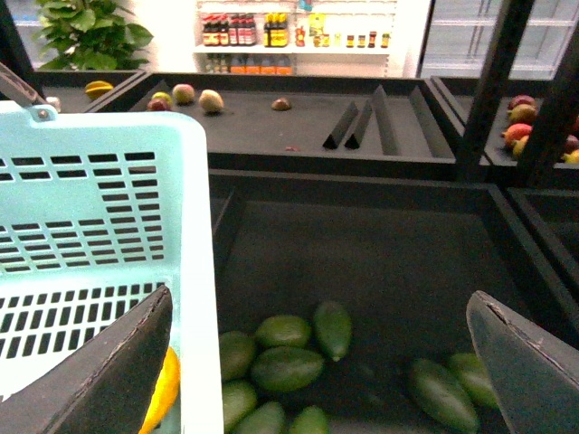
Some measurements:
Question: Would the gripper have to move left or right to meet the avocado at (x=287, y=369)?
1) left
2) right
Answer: 1

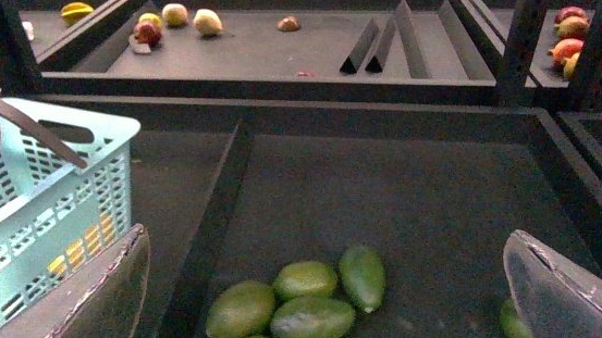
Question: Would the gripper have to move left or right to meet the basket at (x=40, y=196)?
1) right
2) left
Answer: 2

